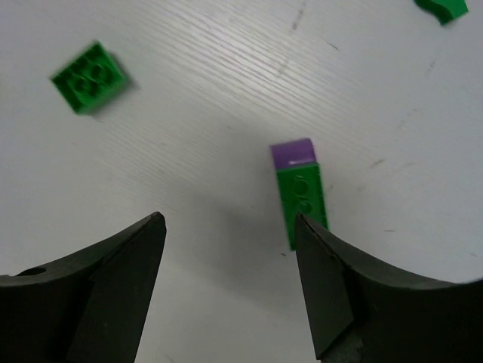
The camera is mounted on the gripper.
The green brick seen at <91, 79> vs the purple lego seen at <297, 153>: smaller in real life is the purple lego.
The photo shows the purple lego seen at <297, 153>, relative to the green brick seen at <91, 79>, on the right.
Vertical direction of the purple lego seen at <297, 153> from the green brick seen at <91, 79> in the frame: down
